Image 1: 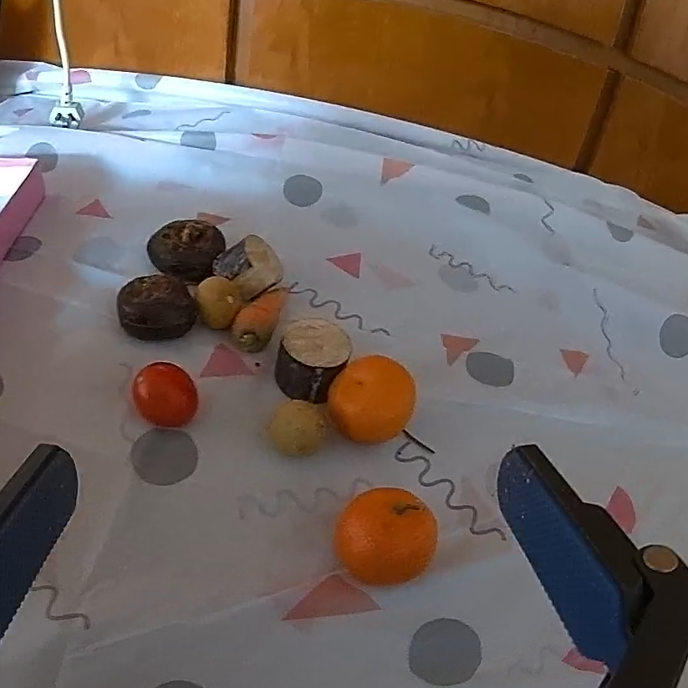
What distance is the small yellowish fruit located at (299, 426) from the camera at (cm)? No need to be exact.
About 22 centimeters
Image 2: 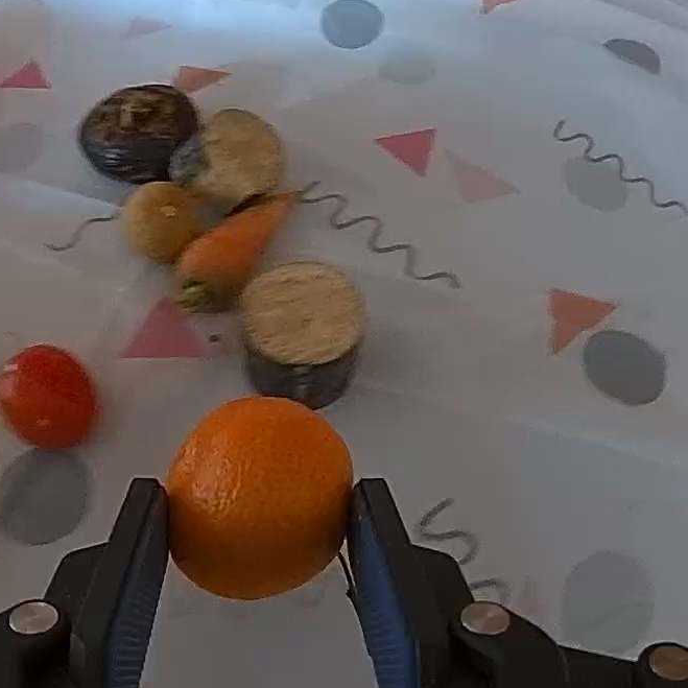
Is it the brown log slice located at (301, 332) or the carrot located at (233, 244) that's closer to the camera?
The brown log slice
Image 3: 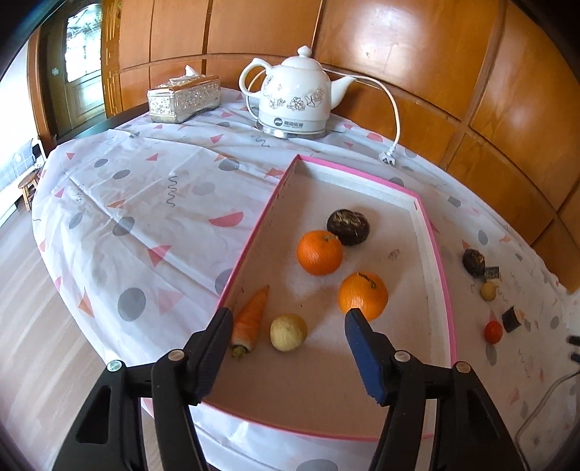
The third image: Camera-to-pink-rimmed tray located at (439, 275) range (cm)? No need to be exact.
About 19 centimeters
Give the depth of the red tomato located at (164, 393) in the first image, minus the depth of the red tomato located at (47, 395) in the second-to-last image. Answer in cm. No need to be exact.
5 centimeters
